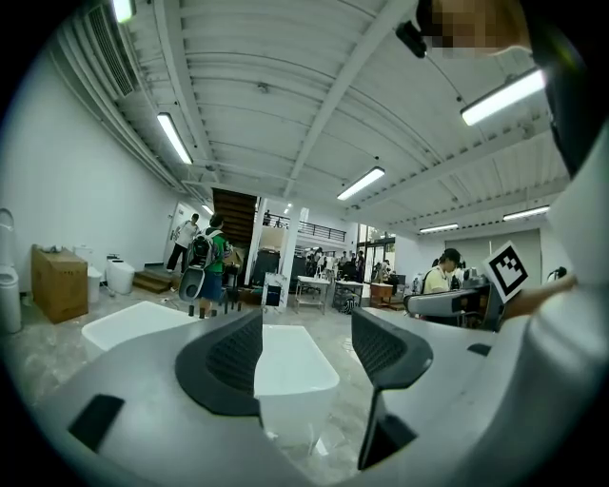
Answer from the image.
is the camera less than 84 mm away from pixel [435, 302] no
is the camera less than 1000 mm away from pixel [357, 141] no
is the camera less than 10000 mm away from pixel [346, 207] yes
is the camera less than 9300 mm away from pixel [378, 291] yes
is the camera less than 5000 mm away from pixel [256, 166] yes
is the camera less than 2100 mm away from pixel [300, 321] no
